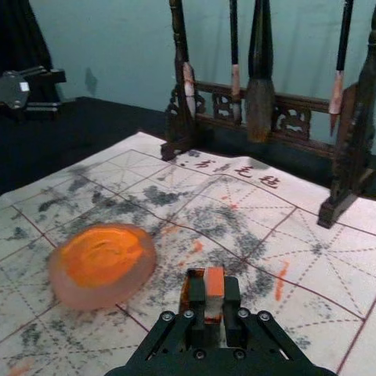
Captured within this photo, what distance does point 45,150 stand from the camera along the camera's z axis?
1.833ft

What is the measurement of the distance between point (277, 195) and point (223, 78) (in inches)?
10.70

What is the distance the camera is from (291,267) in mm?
254

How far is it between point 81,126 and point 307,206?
0.501 metres

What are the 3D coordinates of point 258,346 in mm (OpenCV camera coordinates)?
(27, 61, 118)

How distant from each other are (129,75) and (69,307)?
57.0 centimetres

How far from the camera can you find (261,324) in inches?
5.05

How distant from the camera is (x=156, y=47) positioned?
23.70 inches

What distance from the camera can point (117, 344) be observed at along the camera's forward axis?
0.719ft

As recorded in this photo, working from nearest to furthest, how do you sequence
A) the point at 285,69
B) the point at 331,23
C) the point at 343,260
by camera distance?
the point at 343,260 < the point at 331,23 < the point at 285,69

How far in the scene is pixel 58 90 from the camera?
0.975 m

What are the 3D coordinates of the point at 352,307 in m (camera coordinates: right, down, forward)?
(0.118, 0.086, 0.216)

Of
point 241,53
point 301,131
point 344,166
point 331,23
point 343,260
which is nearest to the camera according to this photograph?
point 343,260

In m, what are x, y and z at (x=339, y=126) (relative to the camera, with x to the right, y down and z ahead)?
(0.142, -0.058, 0.283)

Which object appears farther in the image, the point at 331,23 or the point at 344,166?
the point at 331,23

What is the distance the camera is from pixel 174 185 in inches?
15.75

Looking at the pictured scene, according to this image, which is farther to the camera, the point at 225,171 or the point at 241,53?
the point at 241,53

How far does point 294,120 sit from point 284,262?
15.5cm

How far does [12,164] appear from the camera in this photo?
1.693 feet

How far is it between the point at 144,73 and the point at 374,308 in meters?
0.601

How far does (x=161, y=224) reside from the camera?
0.333 m

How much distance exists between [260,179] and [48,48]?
33.43 inches
